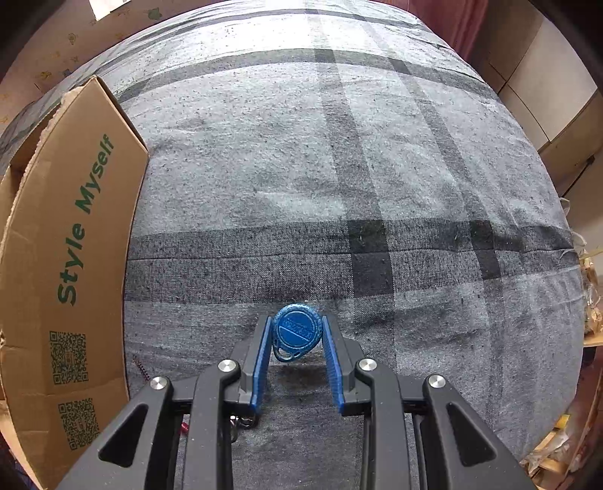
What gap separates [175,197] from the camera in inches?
6.74

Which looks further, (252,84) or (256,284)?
(252,84)

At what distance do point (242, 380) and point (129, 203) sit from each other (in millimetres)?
180

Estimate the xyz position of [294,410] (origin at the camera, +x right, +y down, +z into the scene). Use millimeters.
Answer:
(-2, 98, 132)

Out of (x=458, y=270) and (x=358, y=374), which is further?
(x=458, y=270)

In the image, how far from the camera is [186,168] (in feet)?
0.59

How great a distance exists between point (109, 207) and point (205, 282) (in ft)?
0.33

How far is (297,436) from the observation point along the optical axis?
4.92 inches

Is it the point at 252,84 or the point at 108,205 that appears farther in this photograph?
the point at 252,84

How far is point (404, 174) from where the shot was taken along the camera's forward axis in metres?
0.17

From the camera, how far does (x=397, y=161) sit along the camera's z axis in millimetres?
178

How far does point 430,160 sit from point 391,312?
0.490 feet

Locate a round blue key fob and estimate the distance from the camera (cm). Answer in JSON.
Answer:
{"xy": [297, 333], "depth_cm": 11.7}

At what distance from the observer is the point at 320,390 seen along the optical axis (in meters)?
0.14

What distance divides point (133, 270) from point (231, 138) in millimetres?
144

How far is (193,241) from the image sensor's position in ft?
0.53

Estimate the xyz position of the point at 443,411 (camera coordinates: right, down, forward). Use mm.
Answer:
(44, 45, 49)

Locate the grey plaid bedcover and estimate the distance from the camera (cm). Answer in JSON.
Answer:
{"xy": [339, 169], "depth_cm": 17.7}

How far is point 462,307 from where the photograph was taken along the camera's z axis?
14.3 cm
